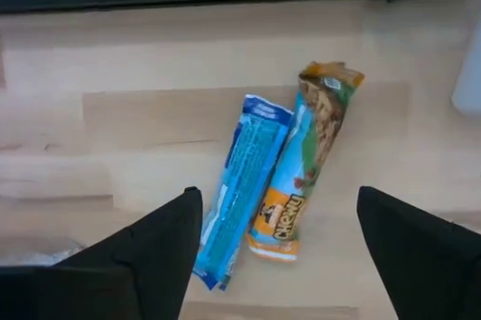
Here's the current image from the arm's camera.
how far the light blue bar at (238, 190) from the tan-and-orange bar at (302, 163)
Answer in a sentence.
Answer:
The distance is about 1.8 inches.
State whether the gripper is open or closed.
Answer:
Open
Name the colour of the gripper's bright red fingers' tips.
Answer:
They're black, not red.
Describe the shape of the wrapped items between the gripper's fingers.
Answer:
Long, narrow bars
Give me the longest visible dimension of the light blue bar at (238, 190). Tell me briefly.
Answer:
around 5.3 inches
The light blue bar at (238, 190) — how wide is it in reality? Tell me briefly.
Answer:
About 1.1 inches across.
